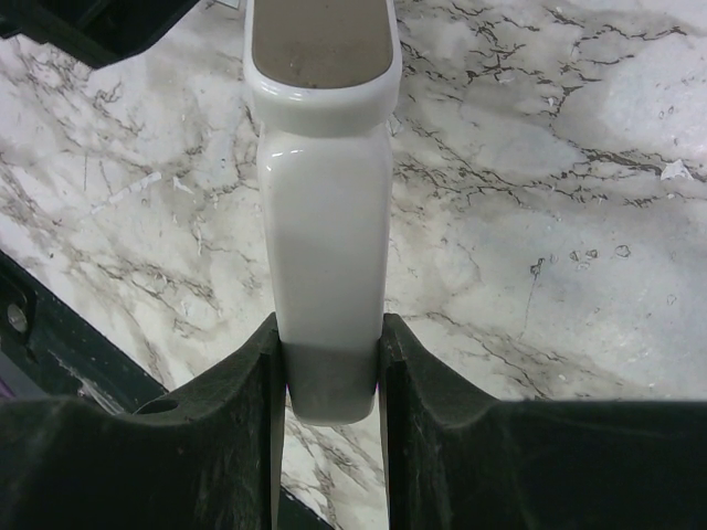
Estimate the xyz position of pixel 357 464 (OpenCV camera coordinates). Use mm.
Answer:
(1, 133, 293)

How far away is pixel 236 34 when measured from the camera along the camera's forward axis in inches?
9.57

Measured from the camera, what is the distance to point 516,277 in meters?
0.213

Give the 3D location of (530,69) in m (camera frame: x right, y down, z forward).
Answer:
(0.075, -0.085, 0.186)

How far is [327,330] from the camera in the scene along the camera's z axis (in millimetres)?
115

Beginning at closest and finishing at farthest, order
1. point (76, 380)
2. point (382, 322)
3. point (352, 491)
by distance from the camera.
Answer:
point (382, 322)
point (352, 491)
point (76, 380)

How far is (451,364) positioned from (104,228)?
0.285 metres

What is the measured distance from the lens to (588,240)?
0.637 ft

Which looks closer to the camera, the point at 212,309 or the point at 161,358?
the point at 212,309

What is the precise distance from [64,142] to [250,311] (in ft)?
0.671

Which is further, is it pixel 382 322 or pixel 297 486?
pixel 297 486

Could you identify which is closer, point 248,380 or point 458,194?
point 248,380

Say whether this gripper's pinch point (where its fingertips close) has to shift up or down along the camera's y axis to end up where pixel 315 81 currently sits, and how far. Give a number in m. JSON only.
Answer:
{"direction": "up", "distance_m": 0.052}

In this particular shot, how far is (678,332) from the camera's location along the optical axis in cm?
18.8

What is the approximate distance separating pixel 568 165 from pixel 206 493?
0.189m

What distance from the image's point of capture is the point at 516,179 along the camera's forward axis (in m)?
0.200

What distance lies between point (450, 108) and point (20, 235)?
0.409m

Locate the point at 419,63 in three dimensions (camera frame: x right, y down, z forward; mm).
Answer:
(30, -96, 205)

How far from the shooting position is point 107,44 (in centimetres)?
13.3

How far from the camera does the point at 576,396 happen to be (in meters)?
0.216

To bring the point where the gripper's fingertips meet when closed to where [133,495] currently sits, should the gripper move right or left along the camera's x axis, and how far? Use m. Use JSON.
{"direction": "left", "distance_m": 0.017}

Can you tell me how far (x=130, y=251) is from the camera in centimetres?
33.6

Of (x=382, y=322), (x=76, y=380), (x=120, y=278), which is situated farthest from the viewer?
(x=76, y=380)

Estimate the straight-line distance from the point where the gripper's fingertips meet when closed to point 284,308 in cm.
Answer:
4.2

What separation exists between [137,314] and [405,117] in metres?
0.270

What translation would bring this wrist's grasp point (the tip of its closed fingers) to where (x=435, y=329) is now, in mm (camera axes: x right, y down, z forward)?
(51, 16, 90)
